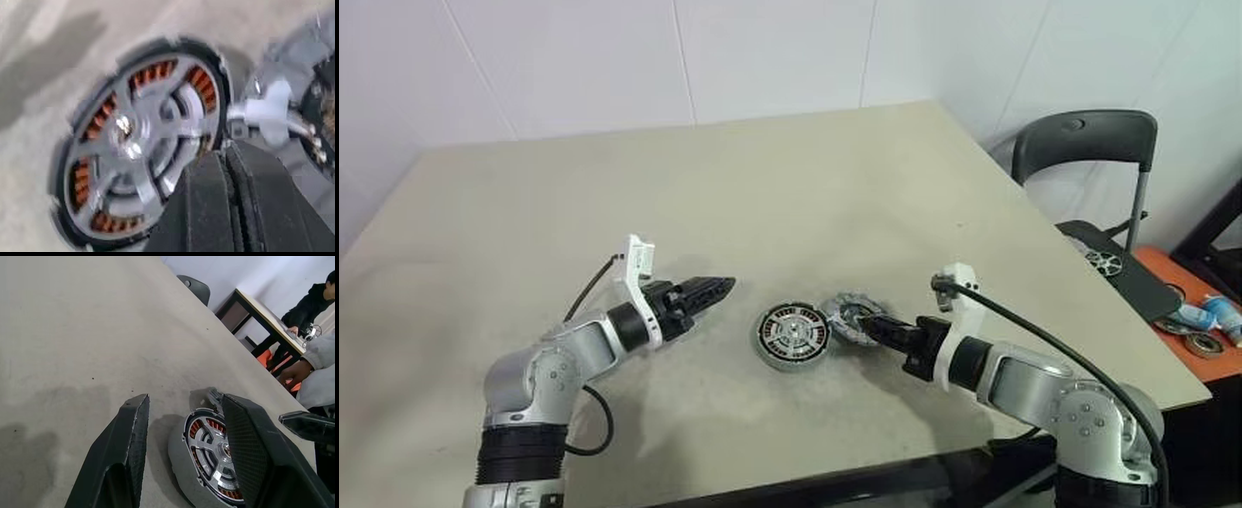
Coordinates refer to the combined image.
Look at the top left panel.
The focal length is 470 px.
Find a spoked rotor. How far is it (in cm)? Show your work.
Location: (134, 143)
Edge pixels: (62, 234), (211, 47)
Apparent size = sqrt((211 - 62)**2 + (234 - 47)**2) = 239 px
Physical size ~ 9.3 cm
Distance = focal length * physical size / apparent size = 470 * 9.3 / 239 = 18.3 cm
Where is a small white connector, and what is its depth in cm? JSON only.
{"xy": [265, 113], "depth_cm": 12.9}
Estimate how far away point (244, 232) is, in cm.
6.9
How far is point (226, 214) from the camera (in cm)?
7.0
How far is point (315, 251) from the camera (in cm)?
6.5
